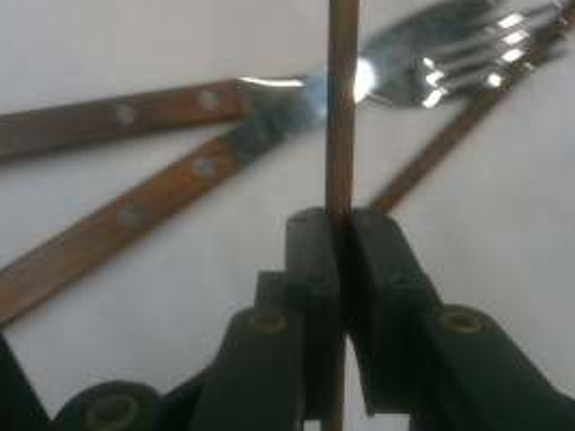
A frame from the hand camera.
Prompt: Looking at this photo, what's the depth of the surface at column 498, row 242? Roughly is fine.
Response: roughly 16cm

Prompt: Give me the depth of the surface at column 487, row 167. Roughly is fine.
Response: roughly 16cm

Prompt: How far off is the surface at column 233, row 231 from whoever took this picture? Roughly is fine.
Response: roughly 16cm

Prompt: what depth is the surface at column 222, row 158 at
Roughly is fine.
Response: roughly 15cm

Prompt: How far away does the surface at column 89, row 320 sit from the point where this was shot? Roughly is fine.
Response: roughly 16cm

